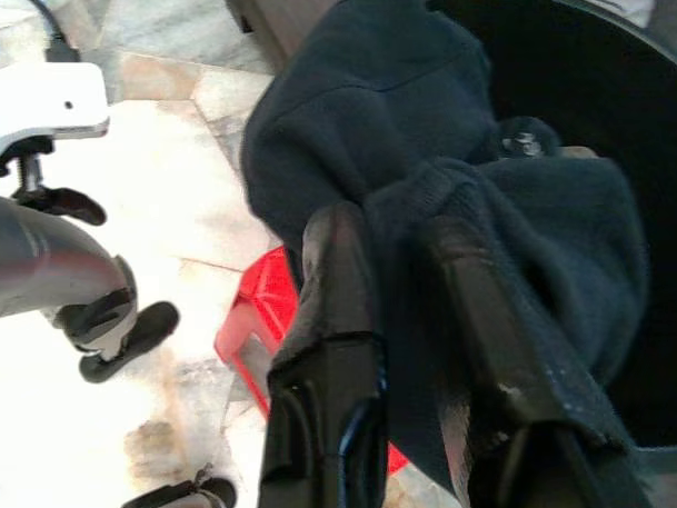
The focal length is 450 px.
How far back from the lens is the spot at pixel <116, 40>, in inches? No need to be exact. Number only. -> 41
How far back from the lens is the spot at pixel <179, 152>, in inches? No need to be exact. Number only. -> 37
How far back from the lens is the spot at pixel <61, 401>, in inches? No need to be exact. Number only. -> 30
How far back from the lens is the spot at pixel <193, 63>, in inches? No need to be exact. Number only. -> 41
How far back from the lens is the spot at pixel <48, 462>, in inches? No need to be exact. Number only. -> 29
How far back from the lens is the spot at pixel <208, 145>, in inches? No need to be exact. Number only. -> 38
